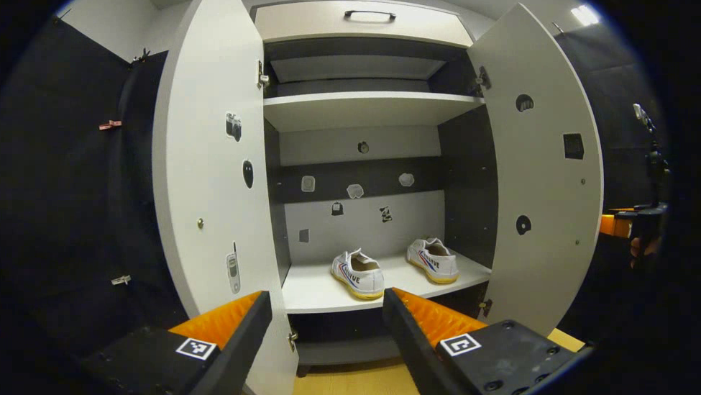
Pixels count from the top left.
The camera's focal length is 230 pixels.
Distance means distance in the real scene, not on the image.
Q1. what is distance between pixel (318,163) and pixel (358,183)
Use a full sentence.
A1. The vector from pixel (318,163) to pixel (358,183) has a length of 5.2 inches.

Q2. what is distance between pixel (142,201) and pixel (440,121)
Use a full sentence.
A2. The vector from pixel (142,201) to pixel (440,121) has a length of 43.2 inches.

Q3. what is distance between pixel (402,330) and pixel (415,285)
Use a full sentence.
A3. The vector from pixel (402,330) to pixel (415,285) has a length of 15.7 inches.

Q4. Estimate depth: pixel (358,183). Use a full sentence.
A4. Relative to the camera, pixel (358,183) sits at a depth of 26.2 inches.

